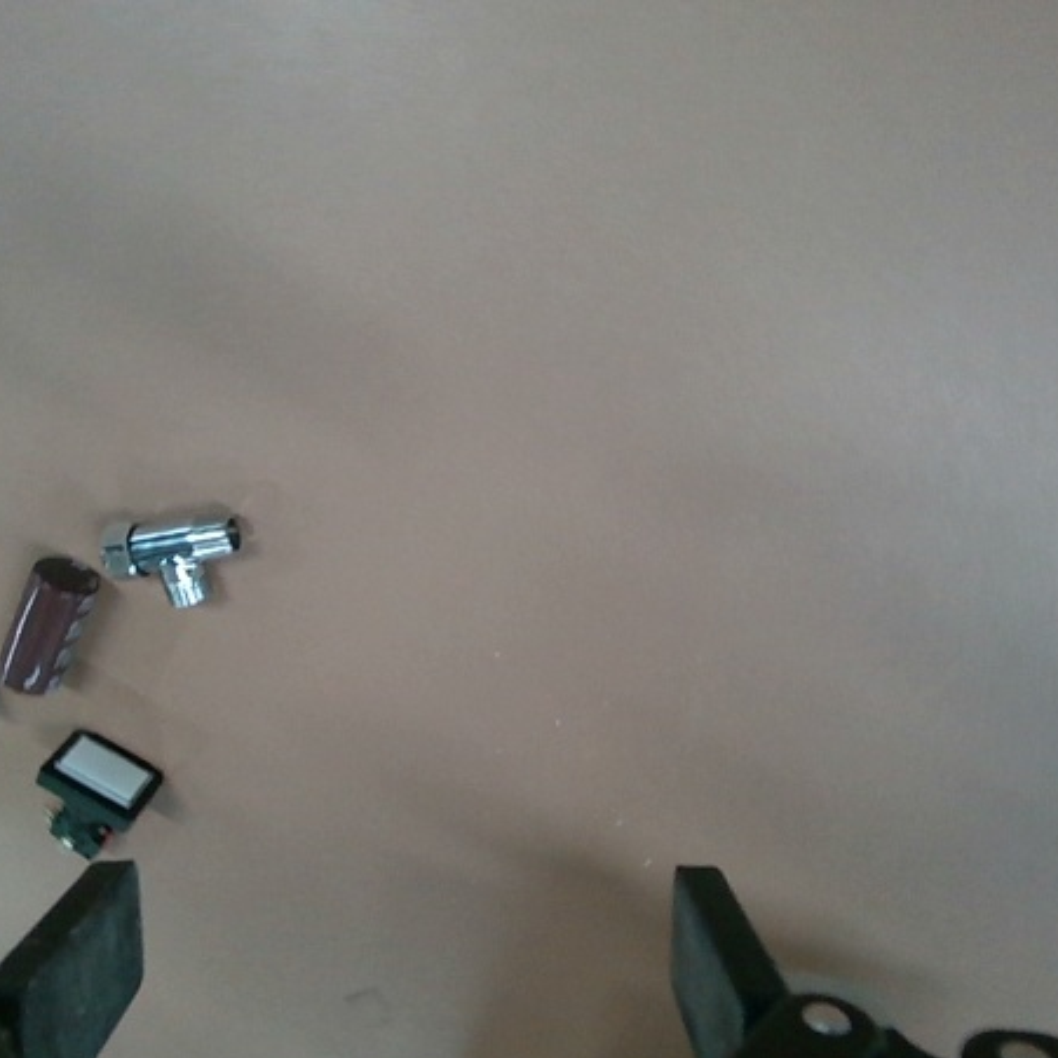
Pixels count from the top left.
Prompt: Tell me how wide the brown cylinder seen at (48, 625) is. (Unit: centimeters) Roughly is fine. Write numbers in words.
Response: Three centimetres

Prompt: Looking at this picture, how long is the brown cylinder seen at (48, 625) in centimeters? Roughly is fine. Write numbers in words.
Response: Seven centimetres

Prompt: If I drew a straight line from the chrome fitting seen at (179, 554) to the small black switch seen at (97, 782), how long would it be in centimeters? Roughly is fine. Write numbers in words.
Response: Twelve centimetres

